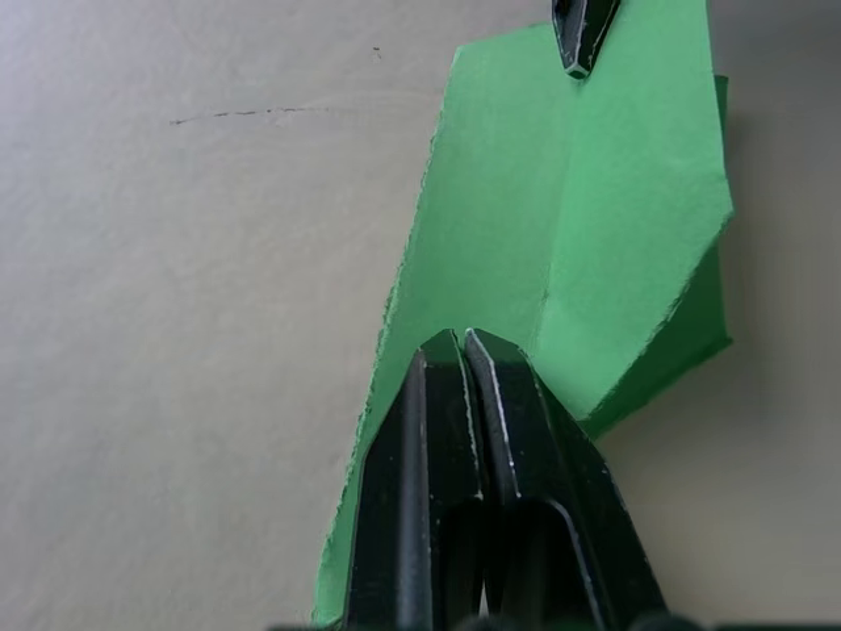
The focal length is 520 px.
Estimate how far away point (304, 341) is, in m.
0.108
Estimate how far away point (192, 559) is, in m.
0.089
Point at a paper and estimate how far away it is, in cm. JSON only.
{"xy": [573, 204], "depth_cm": 11.5}
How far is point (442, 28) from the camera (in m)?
0.154
